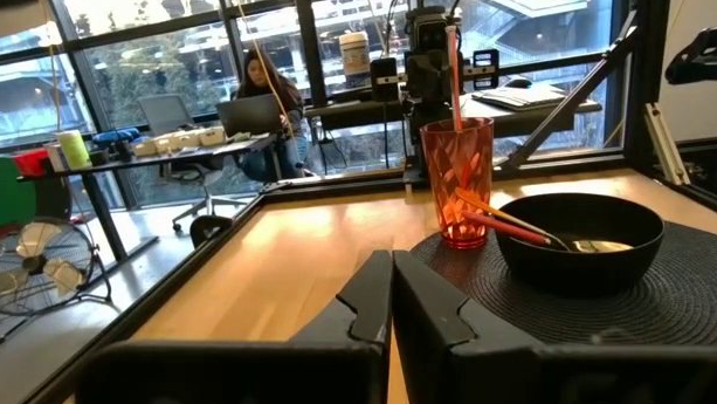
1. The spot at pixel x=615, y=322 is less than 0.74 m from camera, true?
Yep
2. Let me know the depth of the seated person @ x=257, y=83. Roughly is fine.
That's 2.5 m.
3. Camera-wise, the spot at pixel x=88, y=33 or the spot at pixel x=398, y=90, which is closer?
The spot at pixel x=398, y=90 is in front.
